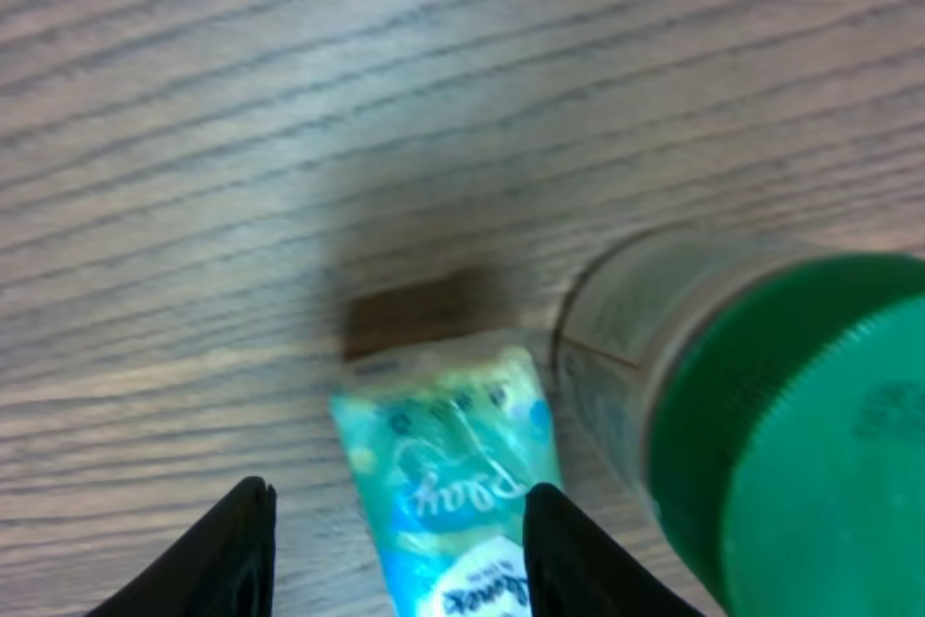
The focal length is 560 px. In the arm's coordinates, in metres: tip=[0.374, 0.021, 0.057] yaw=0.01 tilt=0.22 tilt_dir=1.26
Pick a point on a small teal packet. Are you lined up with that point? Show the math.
Small teal packet: pixel (446, 463)
Spot straight below the gripper: (408, 457)
Error right in the image ≈ 0.008 m
Error up in the image ≈ -0.001 m
Image right, in the arm's axes = (cos(yaw), sin(yaw)) = (cos(0.01), sin(0.01)) = (1.000, 0.010)
Image up, in the arm's axes = (-sin(yaw), cos(yaw)) = (-0.010, 1.000)
Move = error right × image right + error up × image up = 0.008 × (1.000, 0.010) + (-0.001) × (-0.010, 1.000) = (0.008, -0.001) m
Target = tip + move = (0.374, 0.021) + (0.008, -0.001) = (0.382, 0.020) m
Distance to move = √(0.008² + (-0.001)²) = 0.008 m
Lined up (within 0.02 m)? 0.008 < 0.02, so yes
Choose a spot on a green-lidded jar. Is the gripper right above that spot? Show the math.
Green-lidded jar: pixel (797, 412)
Spot straight below the gripper: (408, 457)
Error right in the image ≈ 0.051 m
Error up in the image ≈ 0.024 m
Image right, in the arm's axes = (cos(yaw), sin(yaw)) = (cos(0.01), sin(0.01)) = (1.000, 0.010)
Image up, in the arm's axes = (-sin(yaw), cos(yaw)) = (-0.010, 1.000)
Move = error right × image right + error up × image up = 0.051 × (1.000, 0.010) + 0.024 × (-0.010, 1.000) = (0.051, 0.025) m
Target = tip + move = (0.374, 0.021) + (0.051, 0.025) = (0.425, 0.046) m
Distance to move = √(0.051² + 0.025²) = 0.057 m
Lined up (within 0.02 m)? 0.057 ≥ 0.02, so no
